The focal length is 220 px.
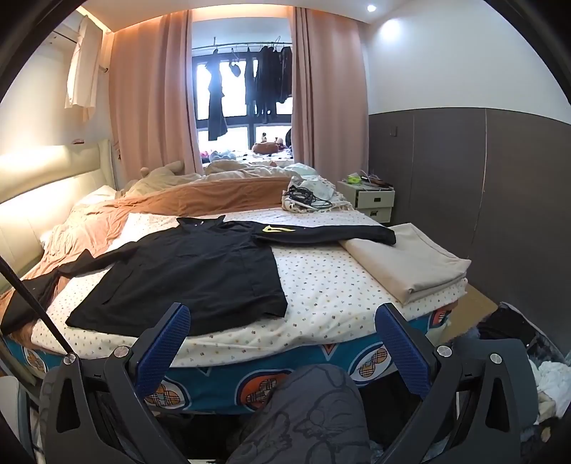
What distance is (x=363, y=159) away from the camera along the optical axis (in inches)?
83.48

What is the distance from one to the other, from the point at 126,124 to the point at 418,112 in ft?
8.343

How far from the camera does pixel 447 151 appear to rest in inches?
49.26

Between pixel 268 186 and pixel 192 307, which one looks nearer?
pixel 192 307

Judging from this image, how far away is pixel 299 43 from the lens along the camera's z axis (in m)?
1.499

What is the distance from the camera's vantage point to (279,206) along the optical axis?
132.3 centimetres

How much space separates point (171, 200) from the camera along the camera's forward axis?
1.171 metres

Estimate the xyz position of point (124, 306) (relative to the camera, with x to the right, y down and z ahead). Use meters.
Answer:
(-0.409, 0.186, 0.448)

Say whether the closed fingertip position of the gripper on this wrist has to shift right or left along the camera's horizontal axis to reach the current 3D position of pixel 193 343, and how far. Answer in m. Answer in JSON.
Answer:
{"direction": "left", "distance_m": 0.191}

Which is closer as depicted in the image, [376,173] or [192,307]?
[192,307]

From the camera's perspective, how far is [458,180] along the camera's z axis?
120.8cm

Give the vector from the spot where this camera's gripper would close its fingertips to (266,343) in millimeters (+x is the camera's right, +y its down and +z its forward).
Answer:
(-37, 196, 309)

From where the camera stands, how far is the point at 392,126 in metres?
1.767

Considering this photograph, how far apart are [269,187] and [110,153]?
1.567 m

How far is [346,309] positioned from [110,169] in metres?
2.129

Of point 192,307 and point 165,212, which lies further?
point 165,212

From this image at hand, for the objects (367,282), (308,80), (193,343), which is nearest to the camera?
(193,343)

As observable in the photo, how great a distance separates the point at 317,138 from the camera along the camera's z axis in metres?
1.890

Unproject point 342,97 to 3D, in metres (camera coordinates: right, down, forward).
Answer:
(0.562, -1.309, 1.818)

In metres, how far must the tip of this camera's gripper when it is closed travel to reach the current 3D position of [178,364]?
0.422

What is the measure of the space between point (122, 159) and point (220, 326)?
1.971 metres

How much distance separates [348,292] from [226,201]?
3.018 feet

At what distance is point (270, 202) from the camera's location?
1.319 meters

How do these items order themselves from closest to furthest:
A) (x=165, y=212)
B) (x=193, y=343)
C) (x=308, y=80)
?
1. (x=193, y=343)
2. (x=165, y=212)
3. (x=308, y=80)

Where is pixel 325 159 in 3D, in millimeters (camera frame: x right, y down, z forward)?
(388, -690, 1984)

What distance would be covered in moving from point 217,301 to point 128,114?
77.82 inches

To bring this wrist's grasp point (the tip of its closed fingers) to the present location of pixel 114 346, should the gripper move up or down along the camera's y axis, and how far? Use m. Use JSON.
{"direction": "down", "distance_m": 0.204}
